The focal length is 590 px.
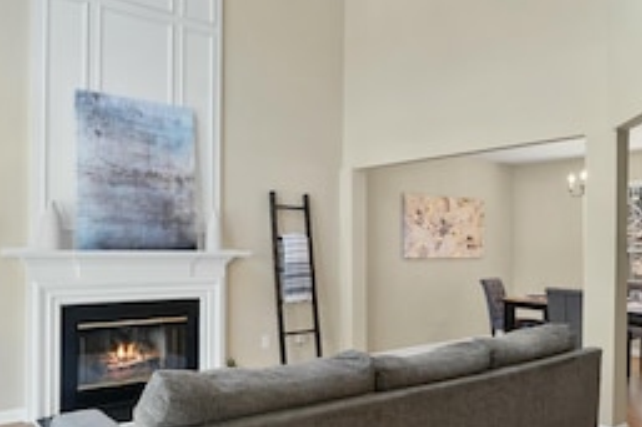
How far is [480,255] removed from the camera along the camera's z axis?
25.0 feet

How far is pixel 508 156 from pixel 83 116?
513cm

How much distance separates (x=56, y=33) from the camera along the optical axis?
172 inches

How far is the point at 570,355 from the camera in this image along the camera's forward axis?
2648mm

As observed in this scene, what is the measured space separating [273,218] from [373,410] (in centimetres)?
371

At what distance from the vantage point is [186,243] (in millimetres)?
4830

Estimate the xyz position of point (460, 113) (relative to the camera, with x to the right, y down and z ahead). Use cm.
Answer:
(114, -79, 493)

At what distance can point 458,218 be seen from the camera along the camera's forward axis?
24.0ft

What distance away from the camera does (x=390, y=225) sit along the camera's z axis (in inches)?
256

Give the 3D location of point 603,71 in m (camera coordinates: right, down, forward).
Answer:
(1.86, -0.92, 4.01)

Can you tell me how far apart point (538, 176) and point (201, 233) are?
4946 mm

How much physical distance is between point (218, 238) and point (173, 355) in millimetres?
1051

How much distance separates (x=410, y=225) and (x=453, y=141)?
6.30ft

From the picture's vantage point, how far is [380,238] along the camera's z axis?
6.36 m

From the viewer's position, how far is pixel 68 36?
4.42 meters

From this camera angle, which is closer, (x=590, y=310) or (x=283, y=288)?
(x=590, y=310)

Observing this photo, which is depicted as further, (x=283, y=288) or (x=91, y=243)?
(x=283, y=288)

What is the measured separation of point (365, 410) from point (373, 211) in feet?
15.0

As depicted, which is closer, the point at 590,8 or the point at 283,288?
the point at 590,8

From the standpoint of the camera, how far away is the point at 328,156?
5917 mm

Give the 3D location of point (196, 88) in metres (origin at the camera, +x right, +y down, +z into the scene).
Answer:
(-1.07, -1.03, 5.05)
